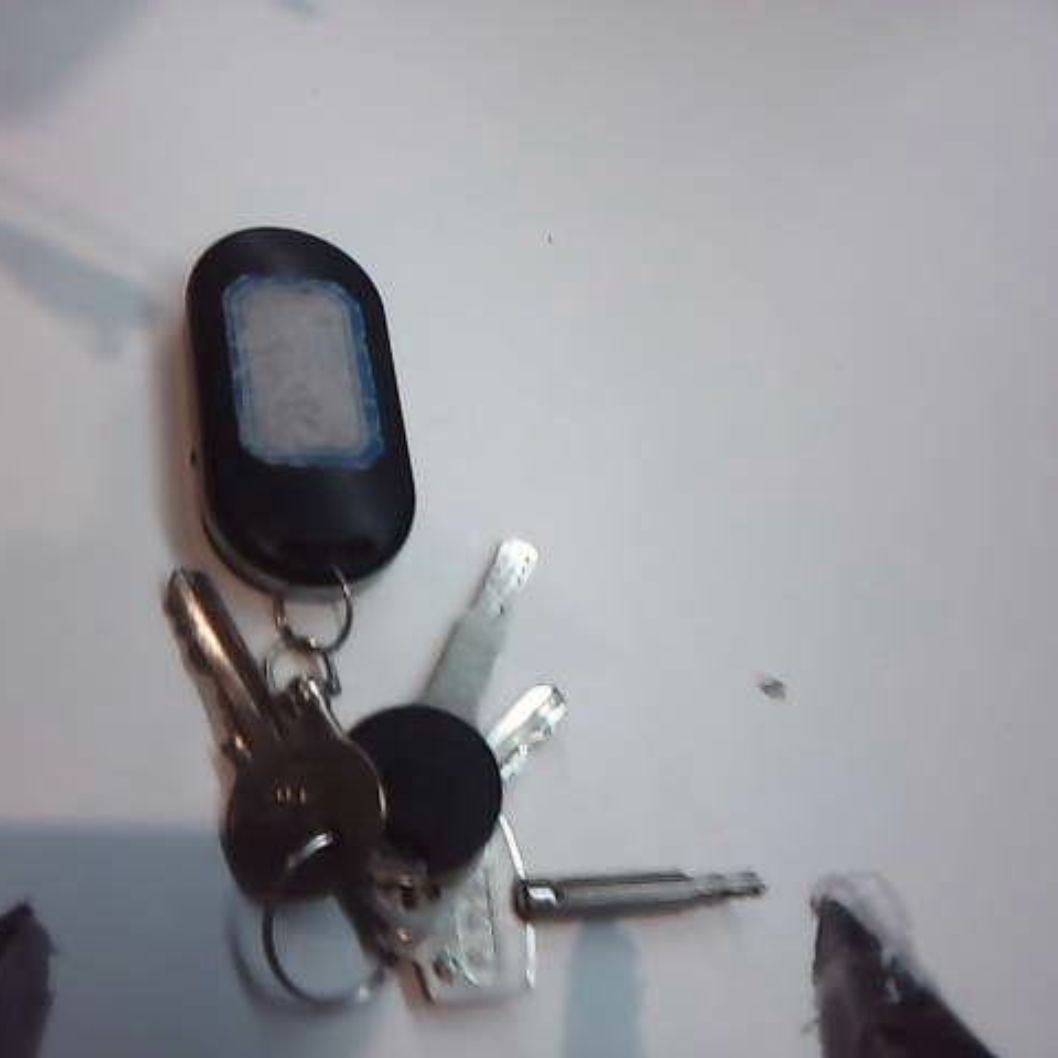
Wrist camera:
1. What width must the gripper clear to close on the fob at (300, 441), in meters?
0.034 m
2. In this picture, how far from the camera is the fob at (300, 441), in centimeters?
16.4 cm
